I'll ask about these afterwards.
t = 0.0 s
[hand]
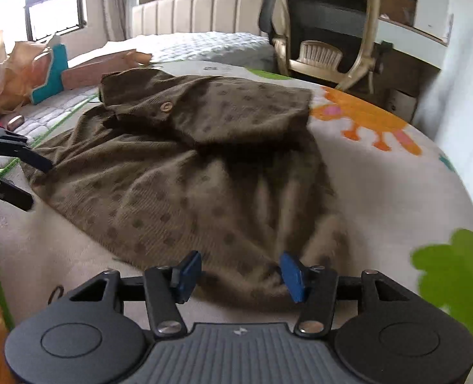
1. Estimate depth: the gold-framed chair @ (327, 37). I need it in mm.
887
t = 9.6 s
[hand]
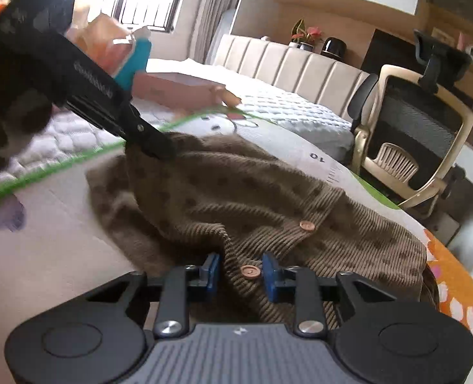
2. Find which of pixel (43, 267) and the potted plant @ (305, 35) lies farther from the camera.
potted plant @ (305, 35)
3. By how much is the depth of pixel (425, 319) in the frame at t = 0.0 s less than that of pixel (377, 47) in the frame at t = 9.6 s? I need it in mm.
1315
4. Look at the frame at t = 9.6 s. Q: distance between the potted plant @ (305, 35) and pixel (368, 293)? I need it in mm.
2030
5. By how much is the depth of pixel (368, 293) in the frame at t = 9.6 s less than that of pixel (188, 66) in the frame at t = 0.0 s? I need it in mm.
405
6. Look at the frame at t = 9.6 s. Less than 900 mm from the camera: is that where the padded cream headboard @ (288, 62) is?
no
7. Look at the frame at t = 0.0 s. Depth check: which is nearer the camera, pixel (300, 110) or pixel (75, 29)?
pixel (300, 110)
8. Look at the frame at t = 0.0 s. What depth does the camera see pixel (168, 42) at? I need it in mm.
1094
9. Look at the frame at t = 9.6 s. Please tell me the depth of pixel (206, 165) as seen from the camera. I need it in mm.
196
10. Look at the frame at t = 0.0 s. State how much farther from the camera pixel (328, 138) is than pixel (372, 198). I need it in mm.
78
